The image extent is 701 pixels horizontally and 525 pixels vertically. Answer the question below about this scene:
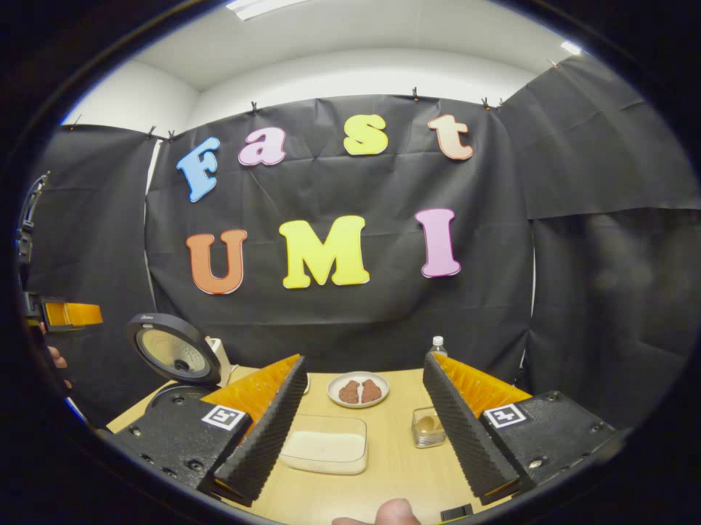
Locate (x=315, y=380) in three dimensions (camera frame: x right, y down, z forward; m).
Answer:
(-0.134, 0.494, 0.764)

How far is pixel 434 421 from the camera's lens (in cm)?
37.7

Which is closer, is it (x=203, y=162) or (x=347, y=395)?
(x=347, y=395)

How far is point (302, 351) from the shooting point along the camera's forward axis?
941 millimetres

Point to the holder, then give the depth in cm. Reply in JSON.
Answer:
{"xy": [429, 428], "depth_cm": 36.3}

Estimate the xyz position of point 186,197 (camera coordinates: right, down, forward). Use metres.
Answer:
(-0.808, -0.362, 0.904)

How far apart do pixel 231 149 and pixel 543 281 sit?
1.623 meters

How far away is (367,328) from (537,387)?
0.946 meters

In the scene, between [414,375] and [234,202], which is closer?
[414,375]

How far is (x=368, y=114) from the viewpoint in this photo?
95.4cm

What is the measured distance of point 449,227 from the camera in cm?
92.3

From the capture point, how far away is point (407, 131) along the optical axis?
95.6cm

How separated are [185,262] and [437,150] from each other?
1335 mm

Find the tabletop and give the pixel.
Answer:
(397, 467)

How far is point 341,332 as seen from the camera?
940mm

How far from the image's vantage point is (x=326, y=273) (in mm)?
956

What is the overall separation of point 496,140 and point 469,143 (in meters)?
0.184

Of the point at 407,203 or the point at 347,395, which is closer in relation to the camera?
the point at 347,395

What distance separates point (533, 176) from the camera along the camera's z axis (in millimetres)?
784
